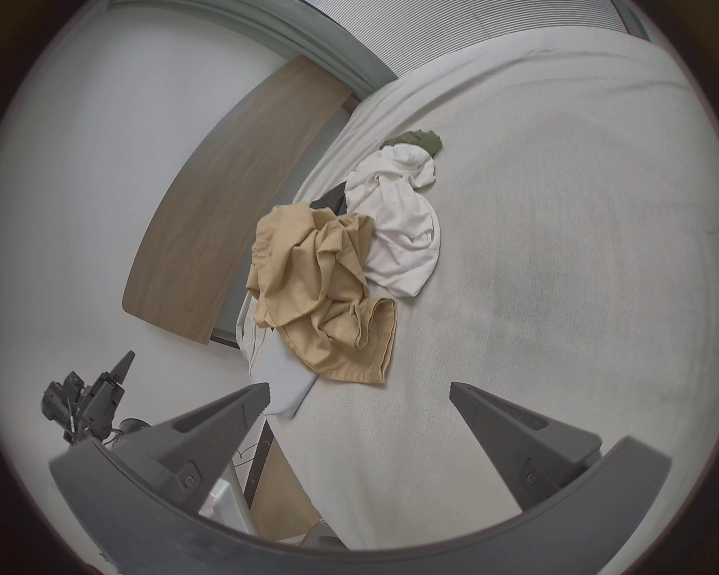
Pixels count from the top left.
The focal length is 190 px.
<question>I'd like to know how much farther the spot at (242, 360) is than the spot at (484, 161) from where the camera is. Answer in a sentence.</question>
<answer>Along the depth axis, the spot at (242, 360) lies beyond the spot at (484, 161) by 0.614m.</answer>
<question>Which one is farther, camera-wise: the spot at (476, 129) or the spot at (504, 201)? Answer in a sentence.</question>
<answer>In terms of distance to the camera, between the spot at (476, 129) and the spot at (504, 201) the larger belongs to the spot at (476, 129).</answer>
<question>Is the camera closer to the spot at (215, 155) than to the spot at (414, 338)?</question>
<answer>nope</answer>
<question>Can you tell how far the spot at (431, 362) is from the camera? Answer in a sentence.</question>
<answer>The camera is separated from the spot at (431, 362) by 0.170m.</answer>
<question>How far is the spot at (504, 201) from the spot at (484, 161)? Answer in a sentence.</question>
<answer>Measured in 3D, the distance from the spot at (504, 201) to the spot at (484, 161) is 0.079m.</answer>
